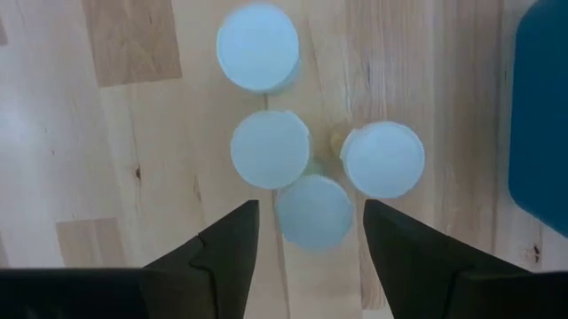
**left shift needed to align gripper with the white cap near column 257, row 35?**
Yes.

